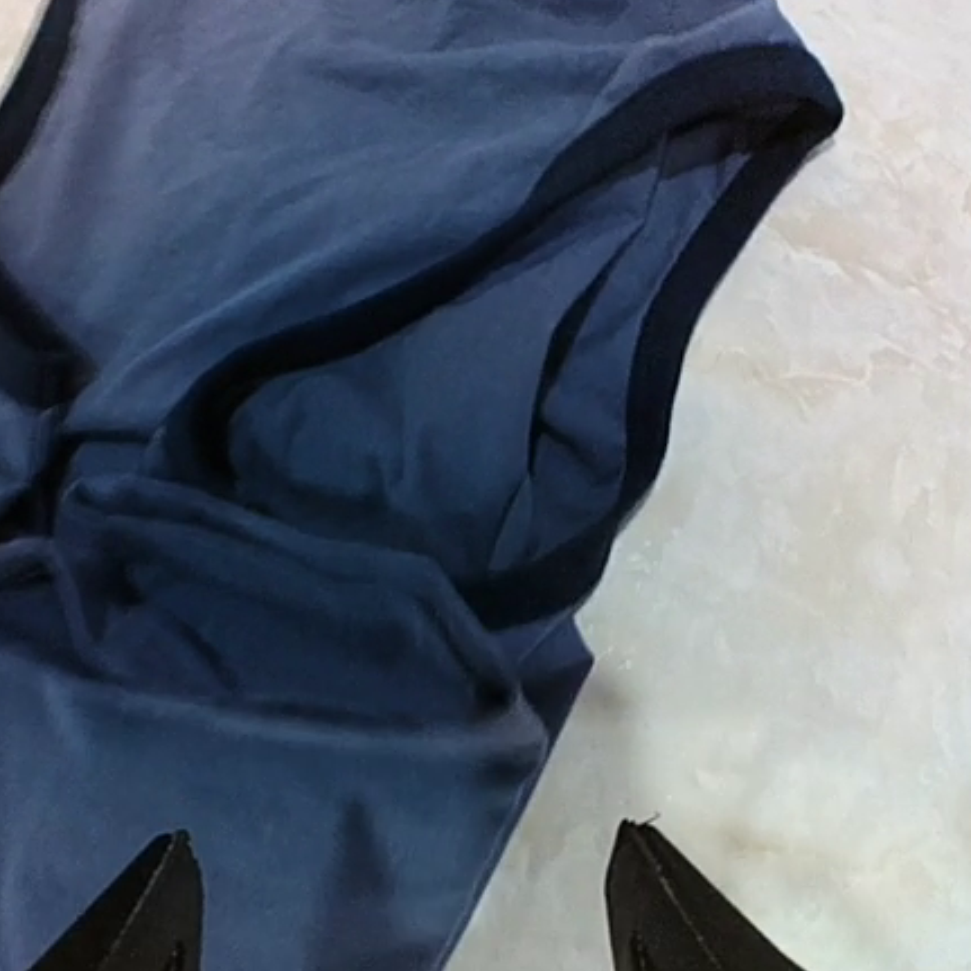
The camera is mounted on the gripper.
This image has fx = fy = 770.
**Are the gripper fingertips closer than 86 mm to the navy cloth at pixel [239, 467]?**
no

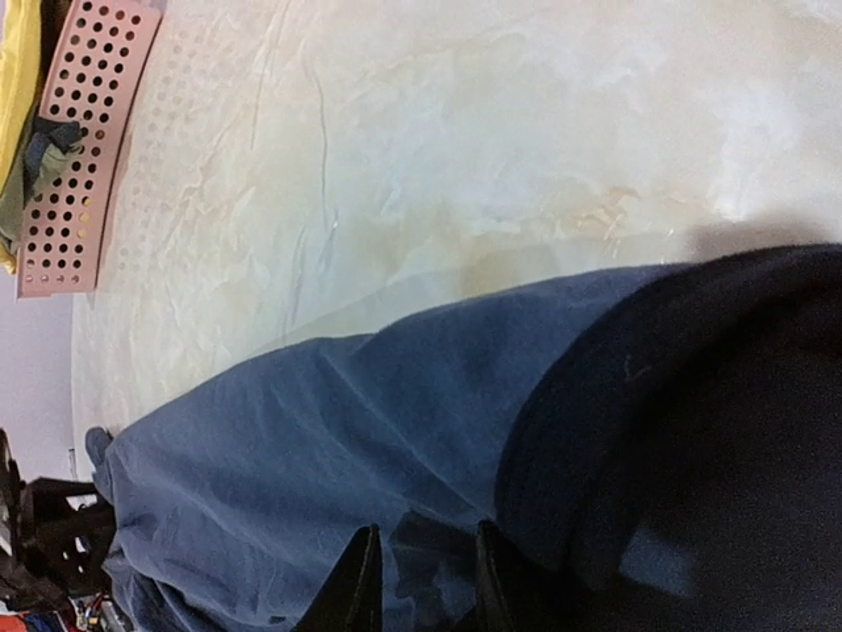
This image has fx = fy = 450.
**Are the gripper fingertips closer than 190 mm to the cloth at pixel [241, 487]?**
yes

